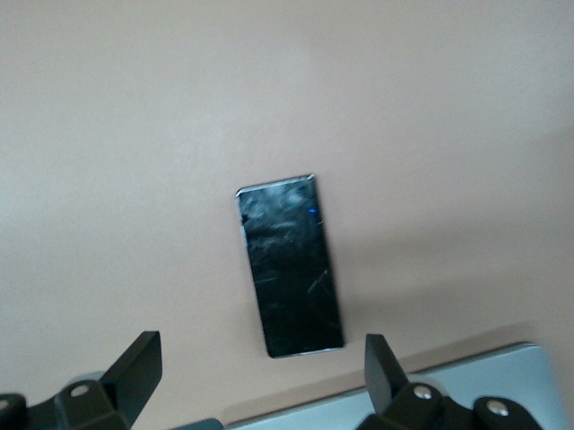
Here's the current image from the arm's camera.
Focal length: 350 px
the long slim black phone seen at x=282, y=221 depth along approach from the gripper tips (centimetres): 14.7
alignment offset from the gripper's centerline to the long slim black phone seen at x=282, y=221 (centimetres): 0.6 right, 3.8 up
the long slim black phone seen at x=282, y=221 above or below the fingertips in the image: above
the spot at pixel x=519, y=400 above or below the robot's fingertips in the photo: below
